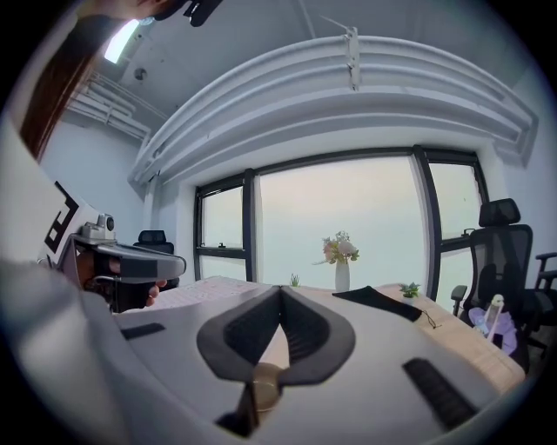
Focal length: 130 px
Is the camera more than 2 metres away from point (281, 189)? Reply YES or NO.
NO
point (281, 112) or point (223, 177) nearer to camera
point (281, 112)
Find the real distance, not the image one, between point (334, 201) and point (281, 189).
roughly 0.53 metres
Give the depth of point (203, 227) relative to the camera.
roughly 1.66 metres
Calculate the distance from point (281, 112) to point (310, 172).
roughly 0.59 metres
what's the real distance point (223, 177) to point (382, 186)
roughly 1.71 metres
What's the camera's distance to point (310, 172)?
roughly 1.20 metres
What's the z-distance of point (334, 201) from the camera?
roughly 1.10 metres
